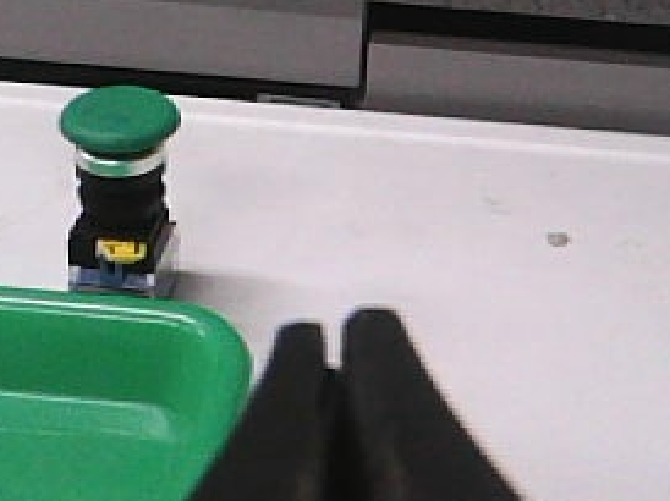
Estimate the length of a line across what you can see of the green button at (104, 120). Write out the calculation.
Actual size ≈ 3.8 cm
Endpoints: (59, 120), (179, 120)
Size in the image = 179 - 59 = 120 px
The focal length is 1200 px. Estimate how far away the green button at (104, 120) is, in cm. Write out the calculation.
Distance = focal length · actual size / size in the image = 1200 · 3.8 / 120 = 38.0 cm
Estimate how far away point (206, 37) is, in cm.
56.0
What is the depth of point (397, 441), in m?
0.088
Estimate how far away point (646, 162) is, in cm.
52.6
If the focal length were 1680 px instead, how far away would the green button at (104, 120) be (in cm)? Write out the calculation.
Distance = focal length · actual size / size in the image = 1680 · 3.8 / 120 = 53.2 cm
